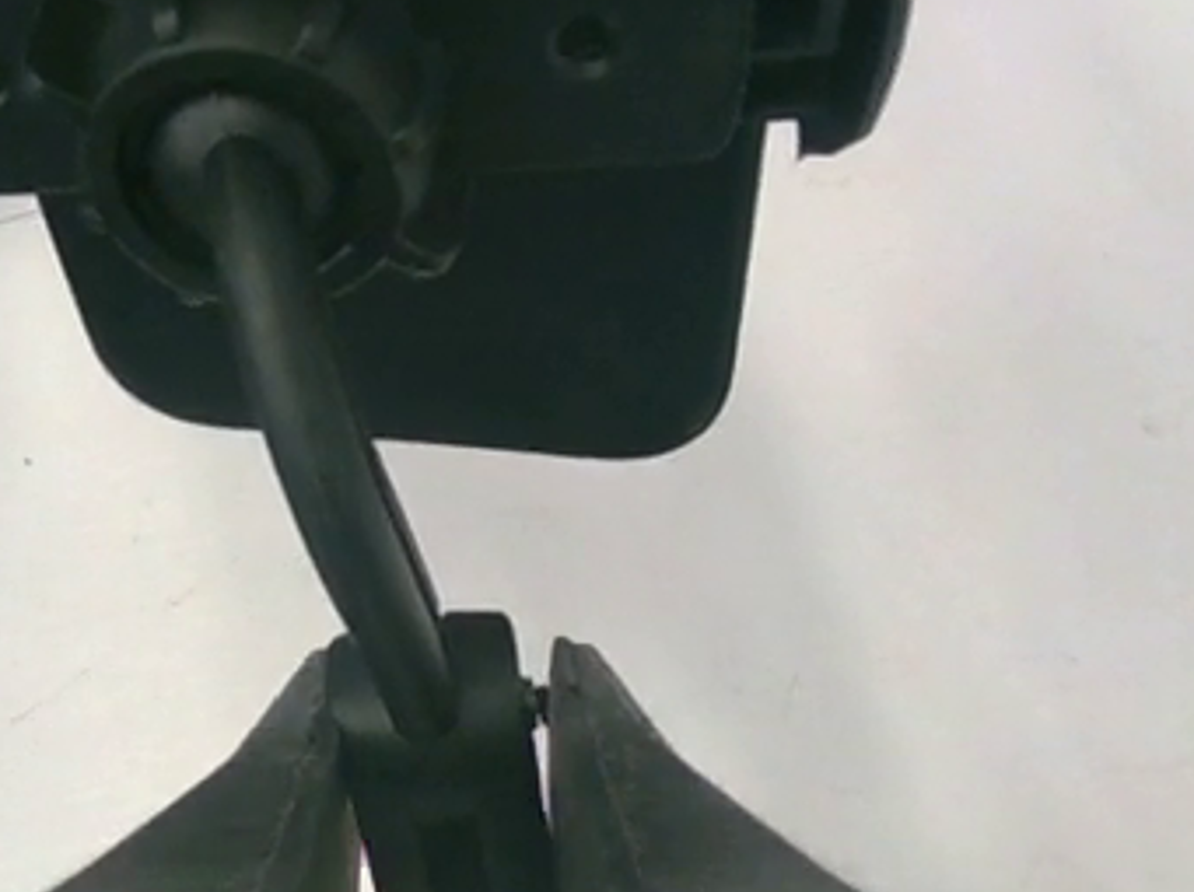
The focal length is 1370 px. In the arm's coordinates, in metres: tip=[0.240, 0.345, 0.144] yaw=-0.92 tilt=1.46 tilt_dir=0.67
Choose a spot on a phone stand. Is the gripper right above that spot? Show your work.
Phone stand: pixel (369, 89)
Going straight down, the gripper lands at: (463, 683)
Error right in the image ≈ 0.007 m, after correcting for the viewing angle (in raw pixels, the point is left of the landing spot)
Error up in the image ≈ 0.016 m
Image right, in the arm's axes = (cos(yaw), sin(yaw)) = (cos(-0.92), sin(-0.92)) = (0.606, -0.796)
Image up, in the arm's axes = (-sin(yaw), cos(yaw)) = (0.796, 0.606)
Move = error right × image right + error up × image up = 0.007 × (0.606, -0.796) + 0.016 × (0.796, 0.606) = (0.017, 0.004) m
Target = tip + move = (0.240, 0.345) + (0.017, 0.004) = (0.257, 0.349) m
Length of the move = √(0.017² + 0.004²) = 0.017 m
Lined up (within 0.02 m)? 0.017 < 0.02, so yes
